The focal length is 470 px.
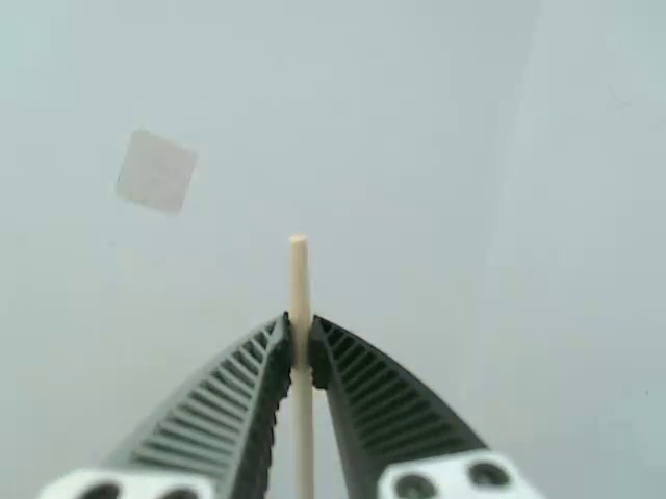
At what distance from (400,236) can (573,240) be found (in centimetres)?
21.4

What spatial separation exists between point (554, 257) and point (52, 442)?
56.9 centimetres

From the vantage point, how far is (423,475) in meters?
0.074

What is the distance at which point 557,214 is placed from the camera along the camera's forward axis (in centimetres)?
58.9

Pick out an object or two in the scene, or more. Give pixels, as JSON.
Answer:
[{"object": "chopstick", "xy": [299, 272]}]

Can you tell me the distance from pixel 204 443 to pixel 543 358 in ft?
2.028

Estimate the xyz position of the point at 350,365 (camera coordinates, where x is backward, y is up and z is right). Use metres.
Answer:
(-0.107, -0.026, 0.004)

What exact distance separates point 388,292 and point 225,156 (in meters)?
0.268

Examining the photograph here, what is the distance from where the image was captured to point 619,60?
525 millimetres

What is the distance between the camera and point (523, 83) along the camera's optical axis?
0.628 m

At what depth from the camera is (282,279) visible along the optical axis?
491mm

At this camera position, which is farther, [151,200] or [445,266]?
[445,266]

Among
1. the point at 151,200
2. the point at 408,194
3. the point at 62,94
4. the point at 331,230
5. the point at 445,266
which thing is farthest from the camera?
the point at 445,266

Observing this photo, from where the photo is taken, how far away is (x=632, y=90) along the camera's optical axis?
0.523 meters

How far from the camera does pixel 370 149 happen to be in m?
0.527

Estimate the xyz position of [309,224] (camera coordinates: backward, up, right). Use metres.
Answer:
(-0.501, 0.029, -0.023)

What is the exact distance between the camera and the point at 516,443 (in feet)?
2.108

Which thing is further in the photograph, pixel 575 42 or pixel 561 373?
pixel 561 373
